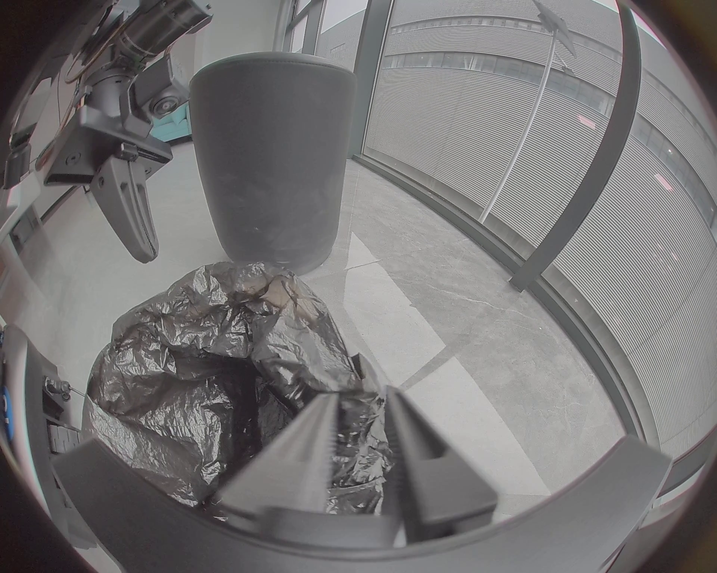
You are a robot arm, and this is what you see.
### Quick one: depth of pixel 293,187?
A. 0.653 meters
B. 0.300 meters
B.

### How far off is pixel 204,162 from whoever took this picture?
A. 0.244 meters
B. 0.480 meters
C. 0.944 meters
A.

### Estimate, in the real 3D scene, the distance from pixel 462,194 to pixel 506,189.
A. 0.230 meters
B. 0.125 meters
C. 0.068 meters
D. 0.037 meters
A.

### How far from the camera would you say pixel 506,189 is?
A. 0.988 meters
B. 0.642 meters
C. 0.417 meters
B.

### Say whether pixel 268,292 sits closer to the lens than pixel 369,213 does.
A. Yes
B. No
A.

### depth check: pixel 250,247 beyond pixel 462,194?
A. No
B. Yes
A.

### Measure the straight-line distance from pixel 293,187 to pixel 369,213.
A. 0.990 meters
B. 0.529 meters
B.

